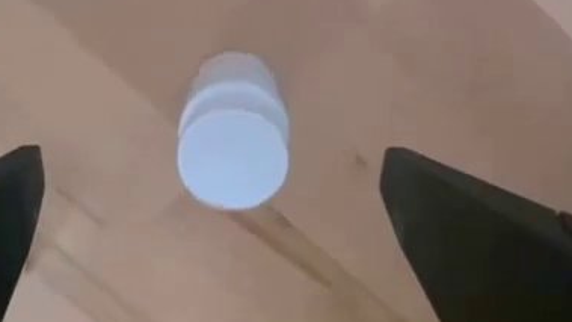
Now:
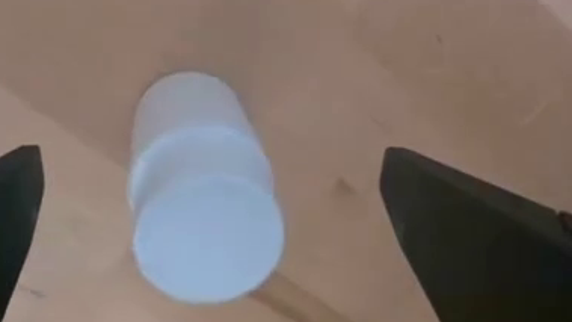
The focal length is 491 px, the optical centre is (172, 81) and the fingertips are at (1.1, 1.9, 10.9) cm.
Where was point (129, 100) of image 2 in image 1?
[187, 72]
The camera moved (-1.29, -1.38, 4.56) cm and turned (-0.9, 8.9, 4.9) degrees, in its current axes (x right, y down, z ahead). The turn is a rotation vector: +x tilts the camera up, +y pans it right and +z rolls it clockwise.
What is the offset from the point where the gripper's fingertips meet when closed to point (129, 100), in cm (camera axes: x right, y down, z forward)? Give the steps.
Match in image 1: (187, 72)
Lens distortion: small
Without the rotation = (187, 72) rotated by (0.9, -8.9, -4.9) degrees = (109, 66)
Shift in y = 66 - 100 = -34 px
Pixels from centre = 66 - 81 = -15 px
Depth = (focal length * move down - pixels from centre * move ahead) / shift = (491 * (-1.38) - (-15) * 4.56) / (-34) = (-677.58 - (-68.4)) / (-34) = -609.18 / (-34) = 17.9 cm
Right of the camera = (x - centre x) * depth / focal length = (129 - 172) * 17.9 / 491 = -1.6 cm
Down from the camera = (y - centre y) * depth / focal length = (100 - 81) * 17.9 / 491 = 0.7 cm
From the fingertips = (right, down, depth) - fingertips = (-1.6, 0.7, 17.9) - (1.1, 1.9, 10.9) = (-2.7, -1.2, 7.0) cm
Between the fingers? no
